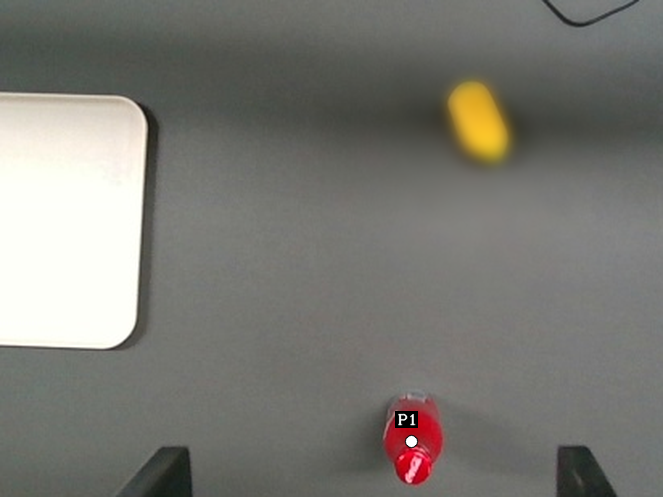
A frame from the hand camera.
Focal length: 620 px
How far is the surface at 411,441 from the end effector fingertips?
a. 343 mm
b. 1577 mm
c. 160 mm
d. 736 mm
a
